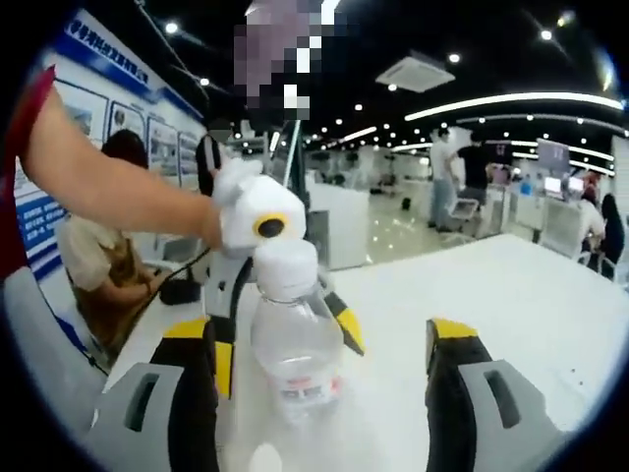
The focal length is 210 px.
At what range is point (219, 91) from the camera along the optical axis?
9.950 ft

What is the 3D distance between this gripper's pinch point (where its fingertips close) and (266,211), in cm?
9.0

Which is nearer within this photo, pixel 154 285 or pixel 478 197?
pixel 154 285

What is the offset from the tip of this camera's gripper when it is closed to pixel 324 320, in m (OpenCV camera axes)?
(-0.008, -0.009, -0.023)

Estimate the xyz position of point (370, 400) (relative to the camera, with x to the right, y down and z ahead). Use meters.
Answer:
(0.052, 0.172, 0.157)

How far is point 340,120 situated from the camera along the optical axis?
14.446 feet

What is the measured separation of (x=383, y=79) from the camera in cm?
245.1

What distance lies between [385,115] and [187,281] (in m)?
5.294

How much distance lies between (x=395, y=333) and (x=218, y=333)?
0.745ft

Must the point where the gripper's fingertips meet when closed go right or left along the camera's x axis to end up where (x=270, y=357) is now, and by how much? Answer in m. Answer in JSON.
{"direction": "left", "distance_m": 0.037}

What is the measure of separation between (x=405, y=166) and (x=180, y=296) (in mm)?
4993

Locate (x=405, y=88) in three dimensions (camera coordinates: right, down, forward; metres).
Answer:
(1.428, -2.378, 2.618)

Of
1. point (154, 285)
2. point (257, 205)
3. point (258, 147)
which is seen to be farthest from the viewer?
point (258, 147)

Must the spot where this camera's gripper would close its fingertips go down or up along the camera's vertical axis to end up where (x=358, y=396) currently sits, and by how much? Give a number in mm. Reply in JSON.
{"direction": "down", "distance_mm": 115}

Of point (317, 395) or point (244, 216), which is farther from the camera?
point (244, 216)

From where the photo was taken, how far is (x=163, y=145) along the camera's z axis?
210.6 cm

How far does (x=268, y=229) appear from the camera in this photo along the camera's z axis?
0.163 m

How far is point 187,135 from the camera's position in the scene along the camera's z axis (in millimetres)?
2928

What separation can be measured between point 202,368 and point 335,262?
6.274ft

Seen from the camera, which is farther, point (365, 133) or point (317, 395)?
point (365, 133)

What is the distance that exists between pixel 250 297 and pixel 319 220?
1.451 m

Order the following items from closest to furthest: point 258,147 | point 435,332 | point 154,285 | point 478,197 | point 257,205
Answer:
point 435,332, point 257,205, point 154,285, point 478,197, point 258,147

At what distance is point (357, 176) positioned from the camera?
472.2 centimetres

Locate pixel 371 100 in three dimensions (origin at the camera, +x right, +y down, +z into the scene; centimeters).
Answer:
(116.3, -292.1, 387.3)

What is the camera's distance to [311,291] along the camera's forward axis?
102 mm

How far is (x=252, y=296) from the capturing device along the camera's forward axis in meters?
0.361

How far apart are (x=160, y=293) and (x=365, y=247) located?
6.065ft
